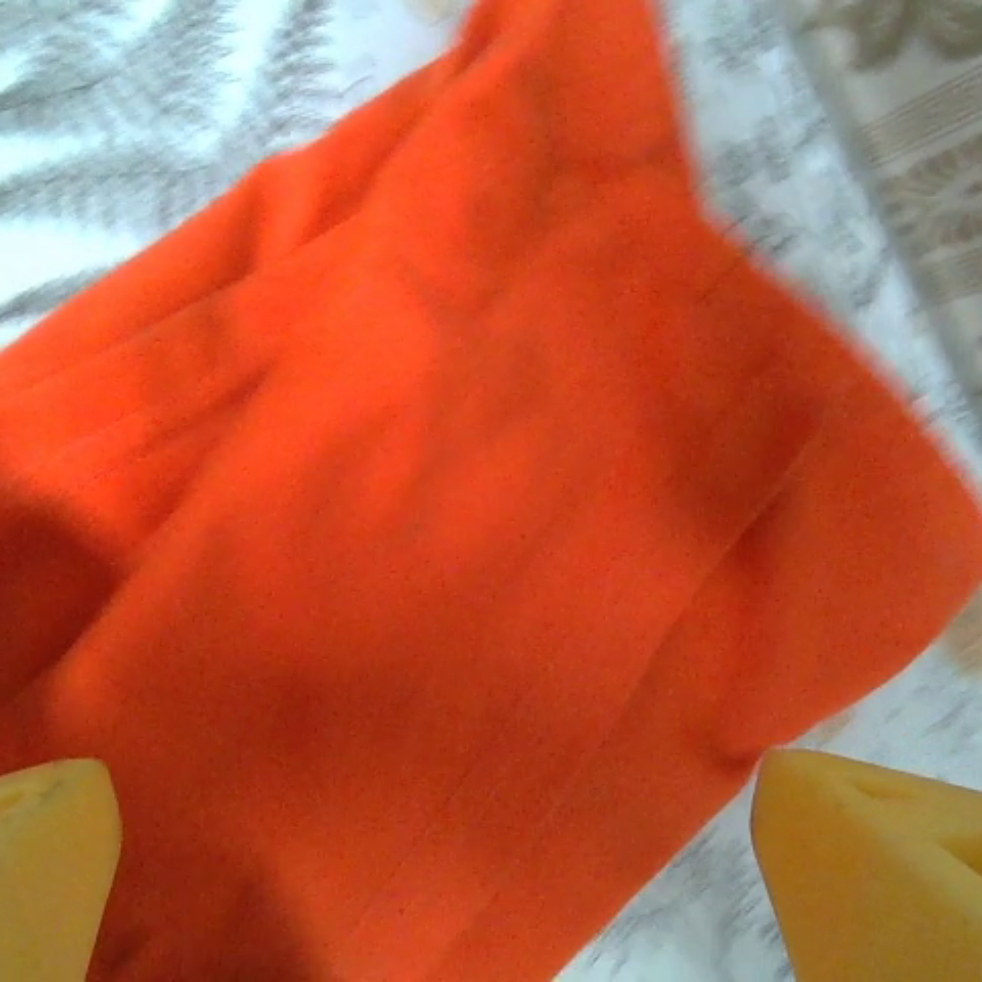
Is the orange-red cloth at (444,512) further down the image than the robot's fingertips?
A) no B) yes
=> A
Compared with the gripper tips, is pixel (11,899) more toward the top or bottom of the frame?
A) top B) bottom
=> B
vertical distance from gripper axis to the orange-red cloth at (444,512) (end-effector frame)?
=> up: 6 millimeters
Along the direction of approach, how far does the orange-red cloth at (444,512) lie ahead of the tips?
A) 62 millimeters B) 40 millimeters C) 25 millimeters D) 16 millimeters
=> A
